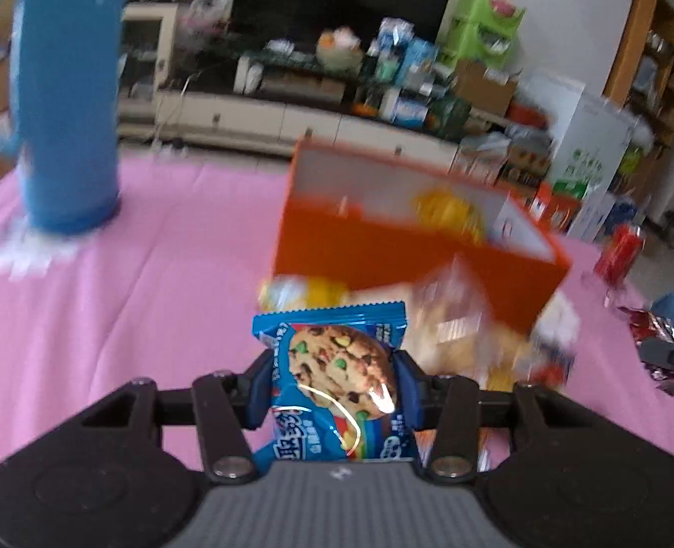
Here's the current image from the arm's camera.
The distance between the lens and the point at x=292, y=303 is 28 cm.
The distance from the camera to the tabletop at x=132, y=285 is 30 cm.
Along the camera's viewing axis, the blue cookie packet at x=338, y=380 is 13 cm out.
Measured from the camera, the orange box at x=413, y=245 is 29 cm away.
